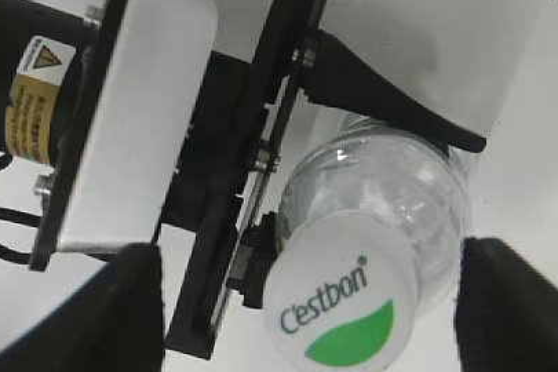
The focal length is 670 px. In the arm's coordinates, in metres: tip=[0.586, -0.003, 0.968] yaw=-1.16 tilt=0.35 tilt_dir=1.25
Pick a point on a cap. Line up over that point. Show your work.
Cap: pixel (341, 294)
Spot straight below the gripper: (332, 256)
Error right in the image ≈ 0.002 m
Error up in the image ≈ -0.007 m
Image right, in the arm's axes = (cos(yaw), sin(yaw)) = (cos(-1.16), sin(-1.16)) = (0.399, -0.917)
Image up, in the arm's axes = (-sin(yaw), cos(yaw)) = (0.917, 0.399)
Move = error right × image right + error up × image up = 0.002 × (0.399, -0.917) + (-0.007) × (0.917, 0.399) = (-0.006, -0.005) m
Goal = tip + move = (0.586, -0.003) + (-0.006, -0.005) = (0.580, -0.008) m
Length of the move = √((-0.006)² + (-0.005)²) = 0.008 m
Lined up before moving (within 0.02 m)? 0.008 < 0.02, so yes
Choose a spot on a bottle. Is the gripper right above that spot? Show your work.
Bottle: pixel (372, 228)
Spot straight below the gripper: (332, 256)
Error right in the image ≈ 0.007 m
Error up in the image ≈ 0.004 m
Image right, in the arm's axes = (cos(yaw), sin(yaw)) = (cos(-1.16), sin(-1.16)) = (0.399, -0.917)
Image up, in the arm's axes = (-sin(yaw), cos(yaw)) = (0.917, 0.399)
Move = error right × image right + error up × image up = 0.007 × (0.399, -0.917) + 0.004 × (0.917, 0.399) = (0.006, -0.005) m
Goal = tip + move = (0.586, -0.003) + (0.006, -0.005) = (0.592, -0.008) m
Length of the move = √(0.006² + (-0.005)²) = 0.008 m
Lined up (within 0.02 m)? 0.008 < 0.02, so yes
